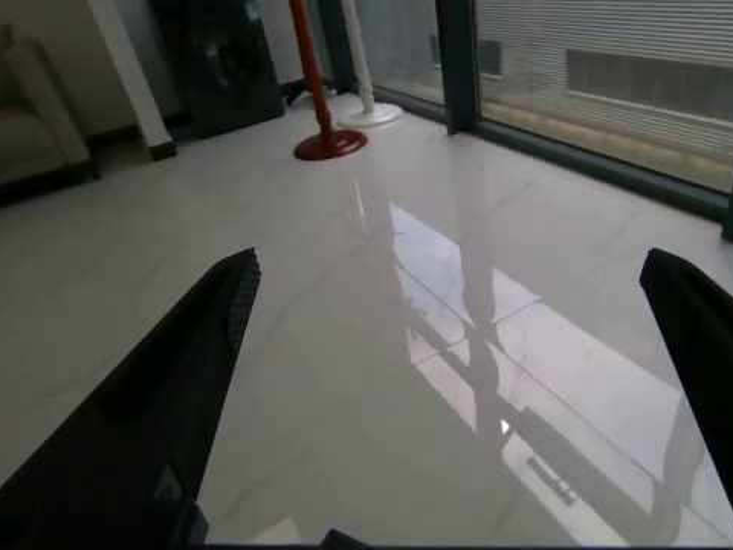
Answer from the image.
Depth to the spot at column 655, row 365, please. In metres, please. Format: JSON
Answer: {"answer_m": 1.09}
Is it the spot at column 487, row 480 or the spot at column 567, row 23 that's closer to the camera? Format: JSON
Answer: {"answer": "spot at column 487, row 480"}
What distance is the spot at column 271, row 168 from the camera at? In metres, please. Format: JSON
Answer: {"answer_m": 2.54}
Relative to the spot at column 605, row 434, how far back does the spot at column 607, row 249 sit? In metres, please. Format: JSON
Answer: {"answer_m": 0.50}
